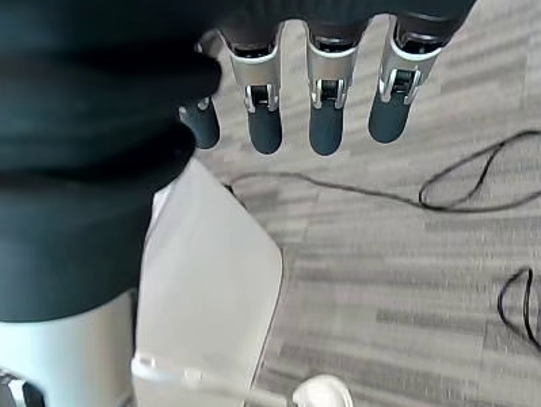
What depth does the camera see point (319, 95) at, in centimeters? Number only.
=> 17.8
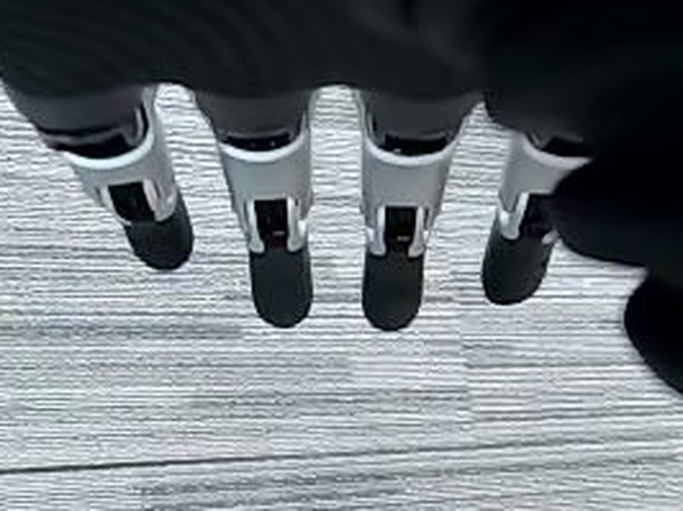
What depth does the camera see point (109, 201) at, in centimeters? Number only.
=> 15.7
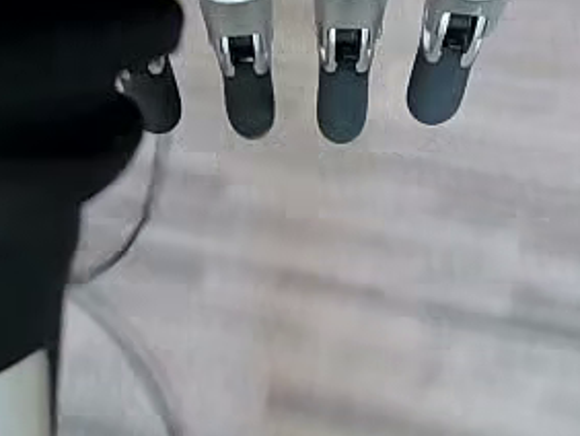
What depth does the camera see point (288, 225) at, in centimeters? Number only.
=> 63.9
